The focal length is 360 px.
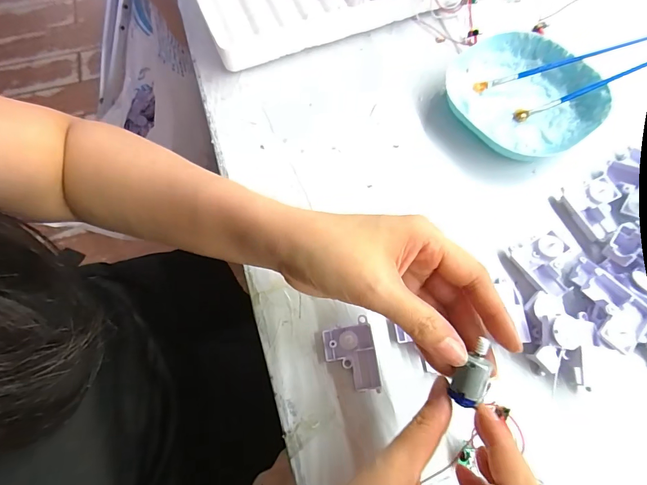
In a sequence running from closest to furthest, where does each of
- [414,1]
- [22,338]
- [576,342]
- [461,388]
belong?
[22,338], [461,388], [576,342], [414,1]

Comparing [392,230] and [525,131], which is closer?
[392,230]

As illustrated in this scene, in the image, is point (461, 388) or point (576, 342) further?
point (576, 342)

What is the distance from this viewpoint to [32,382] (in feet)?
0.55

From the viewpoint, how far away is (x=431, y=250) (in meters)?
0.20

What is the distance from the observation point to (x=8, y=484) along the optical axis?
0.532 ft

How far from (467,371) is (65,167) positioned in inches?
11.51

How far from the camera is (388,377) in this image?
27.0 centimetres

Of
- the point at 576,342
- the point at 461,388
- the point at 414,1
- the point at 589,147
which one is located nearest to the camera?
the point at 461,388

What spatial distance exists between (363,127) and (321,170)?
5.7 centimetres

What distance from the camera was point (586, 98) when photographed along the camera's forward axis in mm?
341

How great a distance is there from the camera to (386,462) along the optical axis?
0.19 meters

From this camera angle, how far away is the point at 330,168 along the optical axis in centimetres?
34.0

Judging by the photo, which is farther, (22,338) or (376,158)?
(376,158)

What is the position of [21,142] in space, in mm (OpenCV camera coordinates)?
(-195, -64, 235)

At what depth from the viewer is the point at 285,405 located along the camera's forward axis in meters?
0.26

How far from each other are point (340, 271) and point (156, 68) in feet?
2.68

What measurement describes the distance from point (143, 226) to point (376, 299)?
183 millimetres

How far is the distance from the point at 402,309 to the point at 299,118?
23.0 centimetres

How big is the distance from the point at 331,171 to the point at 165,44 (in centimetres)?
46.9

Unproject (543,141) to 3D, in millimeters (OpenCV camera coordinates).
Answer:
(201, -92, 334)

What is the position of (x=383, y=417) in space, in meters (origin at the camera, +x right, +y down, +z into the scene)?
(0.042, 0.123, 0.256)

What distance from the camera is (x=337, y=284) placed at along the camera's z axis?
191mm
